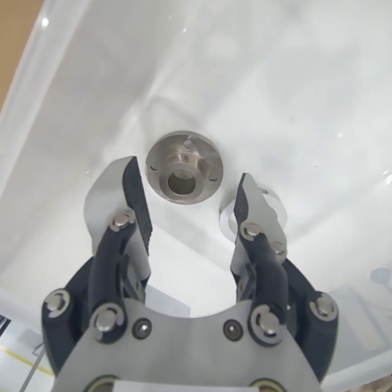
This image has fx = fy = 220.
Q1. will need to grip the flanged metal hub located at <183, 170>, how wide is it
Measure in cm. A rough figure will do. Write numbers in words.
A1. Five centimetres

